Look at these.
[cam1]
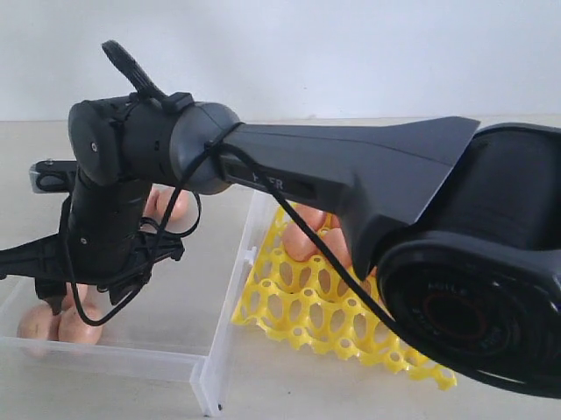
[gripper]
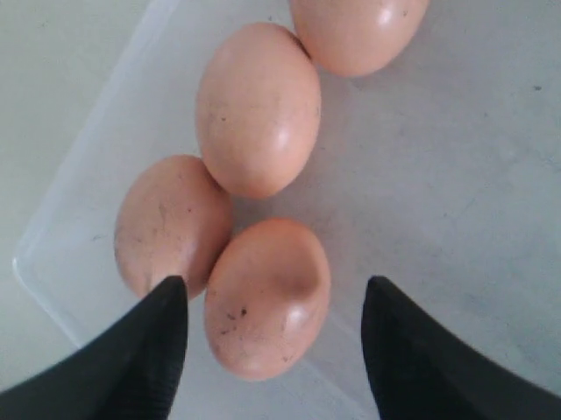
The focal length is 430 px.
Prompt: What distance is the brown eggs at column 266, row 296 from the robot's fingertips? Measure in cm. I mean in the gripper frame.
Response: The fingertips are 1.2 cm from the brown eggs at column 266, row 296.

